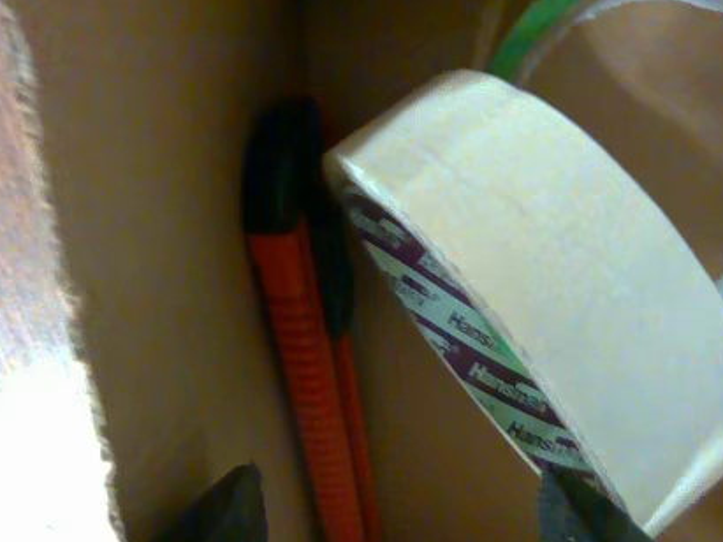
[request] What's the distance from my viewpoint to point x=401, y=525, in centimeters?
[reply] About 19 centimeters.
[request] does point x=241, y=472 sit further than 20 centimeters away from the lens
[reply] No.
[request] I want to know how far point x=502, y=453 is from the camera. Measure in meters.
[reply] About 0.17 meters.
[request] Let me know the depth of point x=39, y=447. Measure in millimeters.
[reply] About 209 millimeters.
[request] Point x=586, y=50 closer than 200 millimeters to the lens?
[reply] Yes.
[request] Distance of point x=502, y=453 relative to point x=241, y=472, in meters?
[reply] About 0.11 meters.
